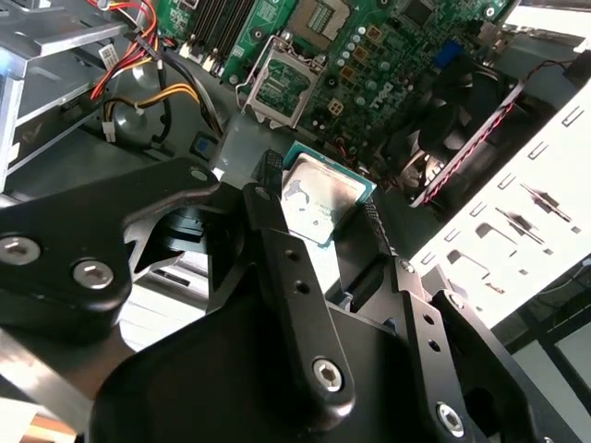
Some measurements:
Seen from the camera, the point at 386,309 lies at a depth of 0.105 m.
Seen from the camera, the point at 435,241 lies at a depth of 0.231 m.
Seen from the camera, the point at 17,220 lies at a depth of 0.066 m.
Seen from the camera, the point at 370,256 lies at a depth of 0.128 m.
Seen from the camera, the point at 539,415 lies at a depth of 0.083 m.
